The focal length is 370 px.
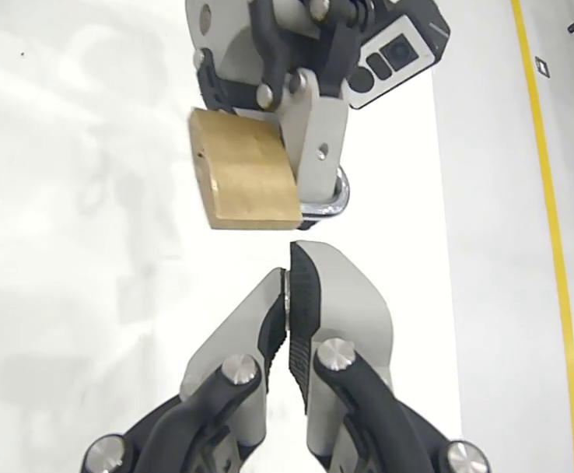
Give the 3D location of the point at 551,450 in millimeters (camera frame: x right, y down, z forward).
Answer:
(1157, 925, 1513)

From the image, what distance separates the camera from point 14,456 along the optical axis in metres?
0.272

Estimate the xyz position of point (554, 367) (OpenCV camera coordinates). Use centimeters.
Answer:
(123.2, 59.6, 164.9)

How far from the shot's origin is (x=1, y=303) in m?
0.299

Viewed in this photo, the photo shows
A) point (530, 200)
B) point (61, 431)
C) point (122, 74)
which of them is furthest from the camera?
point (530, 200)

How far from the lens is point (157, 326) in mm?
343

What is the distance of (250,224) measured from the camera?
0.124 metres

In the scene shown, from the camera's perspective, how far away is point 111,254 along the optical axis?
0.345m

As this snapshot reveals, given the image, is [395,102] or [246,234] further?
[395,102]

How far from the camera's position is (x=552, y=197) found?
197.5 centimetres

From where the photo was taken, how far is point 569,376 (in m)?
1.680

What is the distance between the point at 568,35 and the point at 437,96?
1.628 m

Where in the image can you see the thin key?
(286, 282)

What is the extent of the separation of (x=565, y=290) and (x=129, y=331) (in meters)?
2.152

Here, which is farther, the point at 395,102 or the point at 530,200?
the point at 530,200

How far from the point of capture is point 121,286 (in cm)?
34.1

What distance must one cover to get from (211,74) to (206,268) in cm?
24.6

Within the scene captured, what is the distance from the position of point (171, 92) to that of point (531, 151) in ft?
7.051
